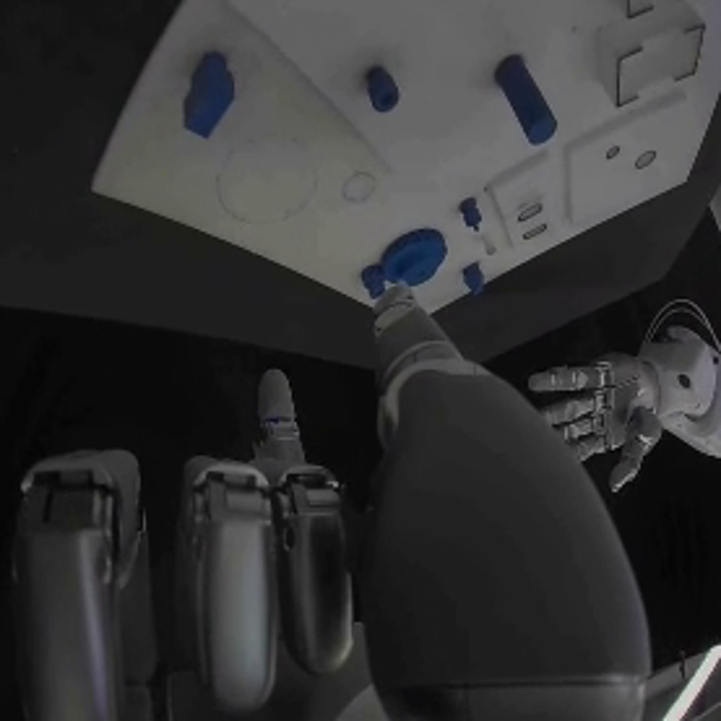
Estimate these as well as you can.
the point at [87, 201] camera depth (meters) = 0.164
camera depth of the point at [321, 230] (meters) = 0.261
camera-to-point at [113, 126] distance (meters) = 0.139
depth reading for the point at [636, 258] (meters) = 0.475
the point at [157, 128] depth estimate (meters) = 0.147
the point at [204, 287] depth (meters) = 0.276
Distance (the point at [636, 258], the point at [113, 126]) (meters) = 0.667
